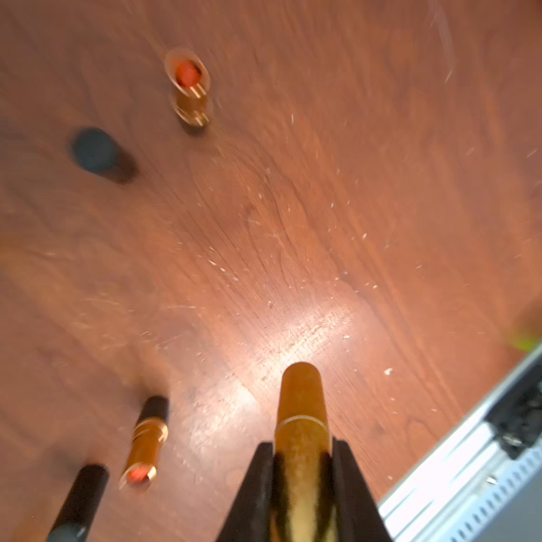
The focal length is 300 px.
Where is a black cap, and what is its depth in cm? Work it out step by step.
Location: (93, 145)
Edge pixels: (79, 166), (109, 136)
Apparent size = √((109 - 79)² + (166 - 136)²) = 42 px
Physical size ≈ 2.0 cm
Depth = focal length · physical size / apparent size = 300 · 2.0 / 42 = 14.3 cm
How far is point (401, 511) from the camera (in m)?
0.32
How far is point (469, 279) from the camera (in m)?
0.29
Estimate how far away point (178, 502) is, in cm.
24.0
